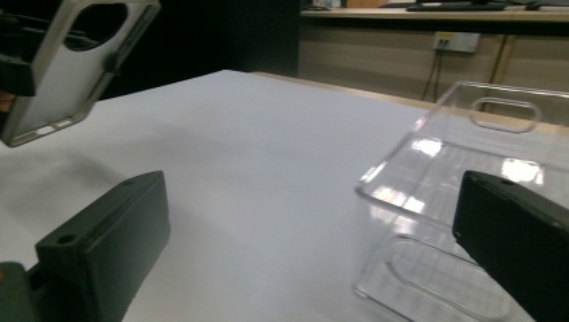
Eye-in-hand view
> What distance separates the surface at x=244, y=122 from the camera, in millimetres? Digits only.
423
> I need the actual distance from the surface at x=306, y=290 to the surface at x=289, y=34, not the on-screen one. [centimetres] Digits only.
142.1
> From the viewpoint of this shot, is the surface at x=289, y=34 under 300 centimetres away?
Yep.
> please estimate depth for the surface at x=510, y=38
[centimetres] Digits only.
118.6
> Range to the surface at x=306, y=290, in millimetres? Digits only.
181
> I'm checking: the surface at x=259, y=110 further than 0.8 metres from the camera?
Nope.
